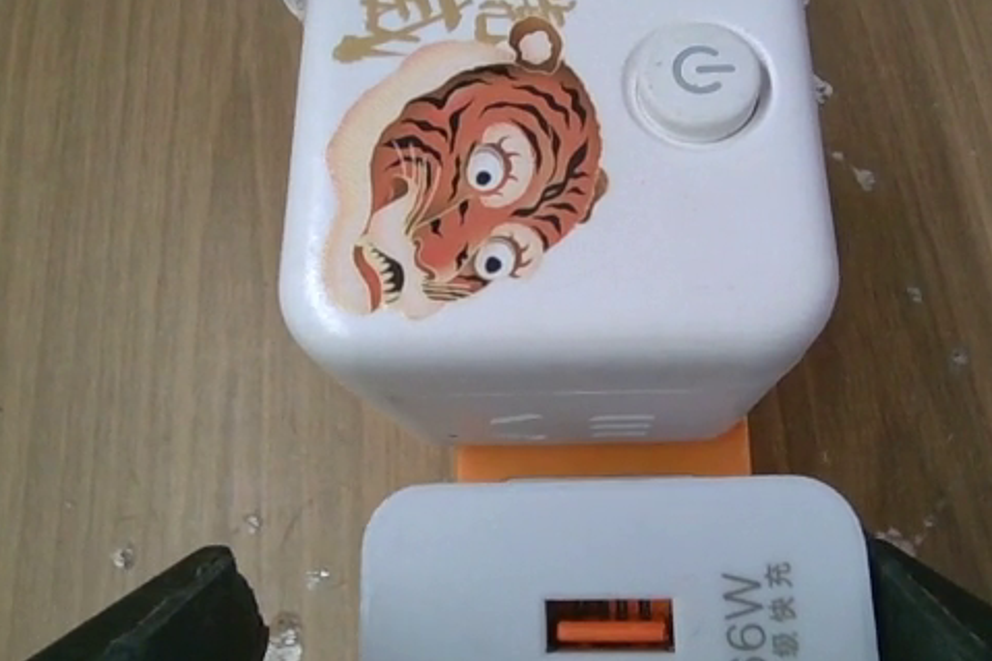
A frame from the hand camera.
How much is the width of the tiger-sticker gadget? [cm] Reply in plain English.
Looks like 2.8 cm.

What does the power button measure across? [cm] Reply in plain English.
Roughly 1.3 cm.

